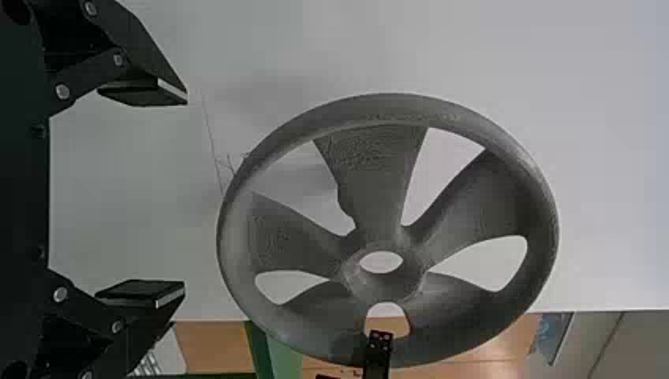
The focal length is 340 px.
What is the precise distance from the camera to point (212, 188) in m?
0.475

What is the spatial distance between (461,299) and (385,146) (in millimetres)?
194

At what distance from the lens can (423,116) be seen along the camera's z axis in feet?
0.719

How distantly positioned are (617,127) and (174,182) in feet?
1.936

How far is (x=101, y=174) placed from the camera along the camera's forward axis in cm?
46.3

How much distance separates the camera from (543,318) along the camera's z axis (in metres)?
1.520

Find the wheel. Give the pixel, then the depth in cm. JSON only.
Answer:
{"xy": [379, 174], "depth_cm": 27.1}

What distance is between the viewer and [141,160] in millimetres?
453

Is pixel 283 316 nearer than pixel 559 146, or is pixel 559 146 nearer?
pixel 283 316

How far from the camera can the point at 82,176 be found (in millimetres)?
464

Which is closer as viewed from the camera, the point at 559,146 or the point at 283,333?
the point at 283,333

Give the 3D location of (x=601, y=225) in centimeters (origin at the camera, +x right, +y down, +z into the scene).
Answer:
(40.3, 5.0, 50.7)

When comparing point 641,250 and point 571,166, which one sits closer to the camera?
point 571,166

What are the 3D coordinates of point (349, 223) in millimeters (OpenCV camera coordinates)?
(24, 47, 507)

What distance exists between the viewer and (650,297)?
1.900ft

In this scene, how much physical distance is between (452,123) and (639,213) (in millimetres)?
471

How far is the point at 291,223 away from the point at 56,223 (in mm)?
418

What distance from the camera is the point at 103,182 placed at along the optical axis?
46.9 centimetres
